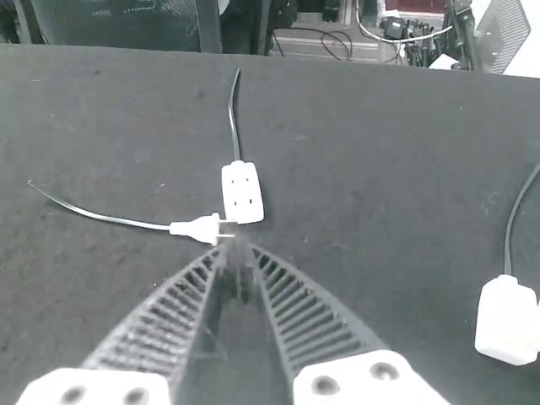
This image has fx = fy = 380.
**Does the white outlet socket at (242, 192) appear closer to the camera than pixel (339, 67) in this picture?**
Yes

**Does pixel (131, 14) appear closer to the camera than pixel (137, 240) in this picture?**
No

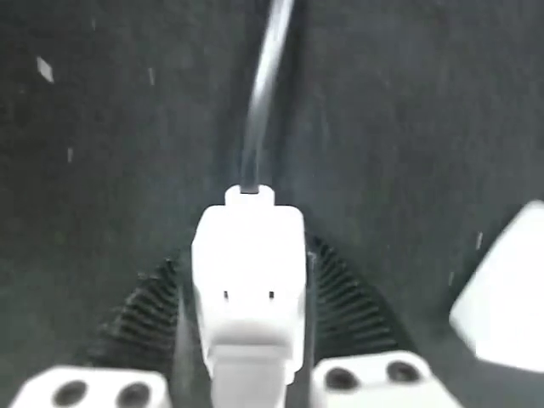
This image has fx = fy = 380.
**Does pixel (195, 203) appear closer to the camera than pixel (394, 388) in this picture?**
No

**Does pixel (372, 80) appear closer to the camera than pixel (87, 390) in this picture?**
No

